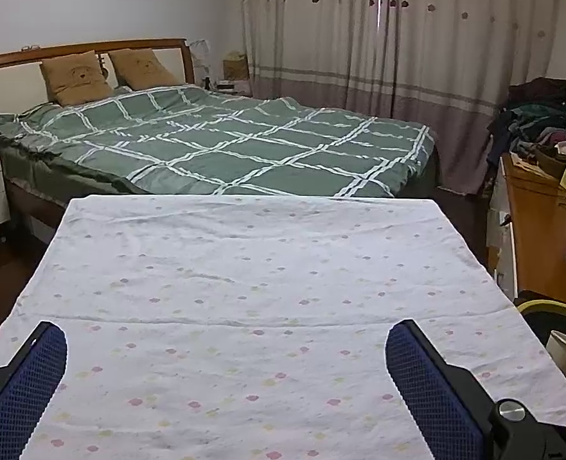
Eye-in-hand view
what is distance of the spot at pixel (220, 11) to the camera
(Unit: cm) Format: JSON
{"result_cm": 338.0}
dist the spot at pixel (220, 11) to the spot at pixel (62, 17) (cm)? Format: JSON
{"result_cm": 171.2}
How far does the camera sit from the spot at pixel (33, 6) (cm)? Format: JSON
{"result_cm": 186.3}
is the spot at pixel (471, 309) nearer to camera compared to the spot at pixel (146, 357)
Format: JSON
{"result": false}
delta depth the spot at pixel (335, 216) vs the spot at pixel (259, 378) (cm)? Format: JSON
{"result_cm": 30.4}
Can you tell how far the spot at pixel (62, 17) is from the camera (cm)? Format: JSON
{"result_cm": 207.7}
